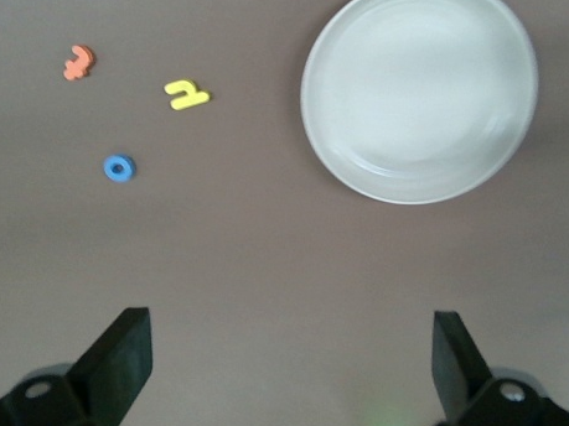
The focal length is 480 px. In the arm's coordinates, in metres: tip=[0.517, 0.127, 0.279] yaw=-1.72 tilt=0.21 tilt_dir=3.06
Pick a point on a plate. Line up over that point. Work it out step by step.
Plate: at (419, 88)
Spot straight below the gripper: (307, 121)
Offset right in the image ≈ 0.099 m
Offset up in the image ≈ 0.023 m
Image right, in the arm's axes = (cos(yaw), sin(yaw)) = (cos(-1.72), sin(-1.72)) = (-0.149, -0.989)
Image up, in the arm's axes = (-sin(yaw), cos(yaw)) = (0.989, -0.149)
Move = offset right × image right + offset up × image up = 0.099 × (-0.149, -0.989) + 0.023 × (0.989, -0.149) = (0.008, -0.101) m
Goal = tip + move = (0.517, 0.127) + (0.008, -0.101) = (0.525, 0.026) m
Length of the move = √(0.008² + (-0.101)²) = 0.101 m
Lined up before the move (within 0.02 m)? 0.101 ≥ 0.02, so no
